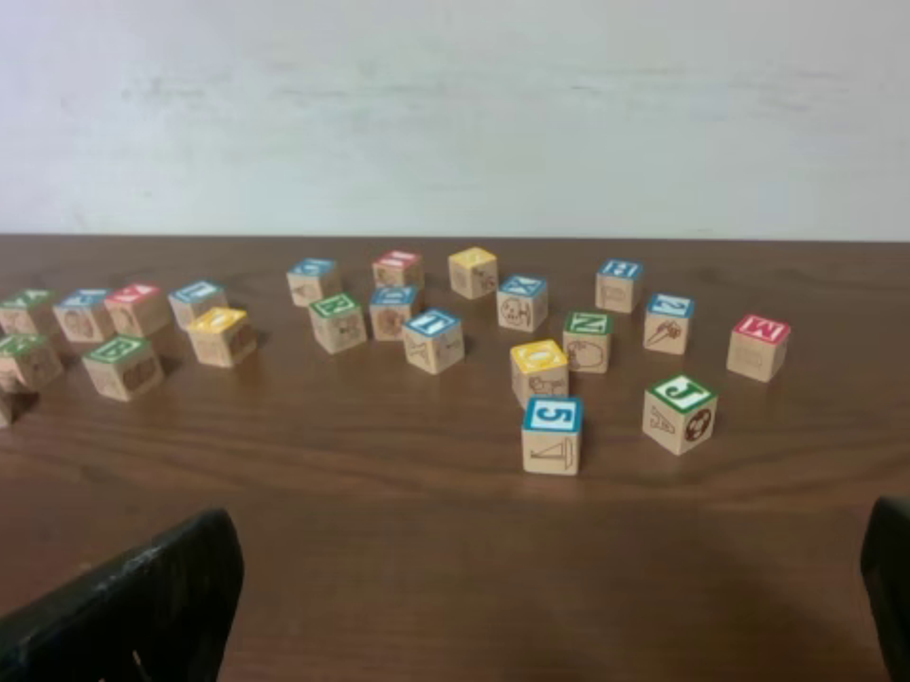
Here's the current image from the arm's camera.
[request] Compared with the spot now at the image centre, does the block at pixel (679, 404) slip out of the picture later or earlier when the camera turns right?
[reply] Later
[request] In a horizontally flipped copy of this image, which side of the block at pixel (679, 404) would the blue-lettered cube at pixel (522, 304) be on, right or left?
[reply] Right
